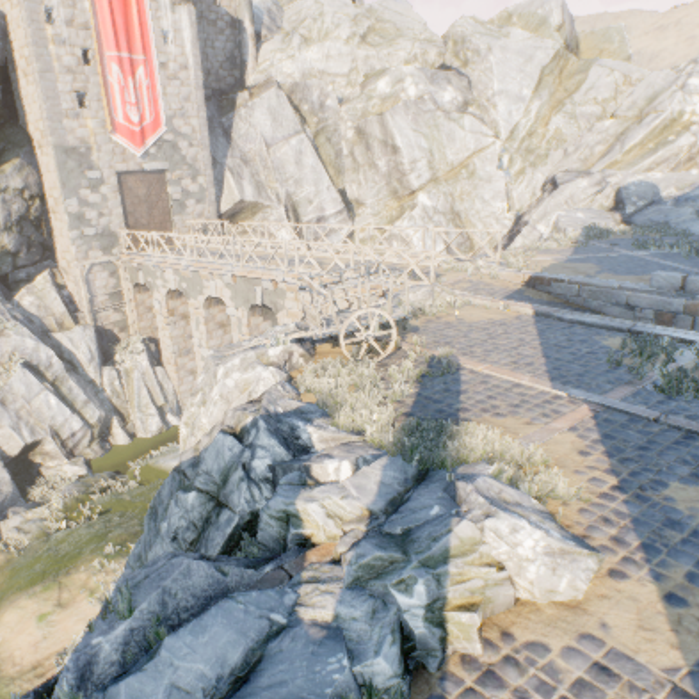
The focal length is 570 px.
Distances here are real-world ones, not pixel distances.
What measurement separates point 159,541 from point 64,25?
84.6 feet

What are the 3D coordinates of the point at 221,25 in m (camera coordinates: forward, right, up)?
(34.58, -7.95, 19.50)

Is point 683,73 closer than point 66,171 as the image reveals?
No

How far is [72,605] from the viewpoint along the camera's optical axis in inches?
590

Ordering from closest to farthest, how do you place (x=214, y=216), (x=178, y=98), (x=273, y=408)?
(x=273, y=408) → (x=178, y=98) → (x=214, y=216)

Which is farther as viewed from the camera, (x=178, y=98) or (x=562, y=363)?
(x=178, y=98)

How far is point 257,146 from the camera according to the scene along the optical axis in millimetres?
35126

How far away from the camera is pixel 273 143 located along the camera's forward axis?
35.4 meters

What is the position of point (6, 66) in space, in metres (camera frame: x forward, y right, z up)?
(25.59, -16.21, 13.25)

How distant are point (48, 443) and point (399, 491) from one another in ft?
71.8

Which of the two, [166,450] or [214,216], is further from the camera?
[214,216]

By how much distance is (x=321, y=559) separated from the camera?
6.12 meters

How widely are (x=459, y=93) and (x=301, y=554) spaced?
3587cm

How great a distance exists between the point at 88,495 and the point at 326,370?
14.1 m

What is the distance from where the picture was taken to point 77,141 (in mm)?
25883

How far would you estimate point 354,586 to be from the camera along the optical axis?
5295 mm

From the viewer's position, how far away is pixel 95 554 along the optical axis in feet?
54.4

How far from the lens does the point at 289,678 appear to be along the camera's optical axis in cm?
435

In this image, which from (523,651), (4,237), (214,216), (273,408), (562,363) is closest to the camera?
(523,651)

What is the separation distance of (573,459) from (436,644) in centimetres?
407

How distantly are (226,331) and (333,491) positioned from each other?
20.8m

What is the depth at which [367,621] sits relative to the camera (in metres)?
4.91

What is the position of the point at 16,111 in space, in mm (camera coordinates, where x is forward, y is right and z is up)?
(26224, -16108, 11444)
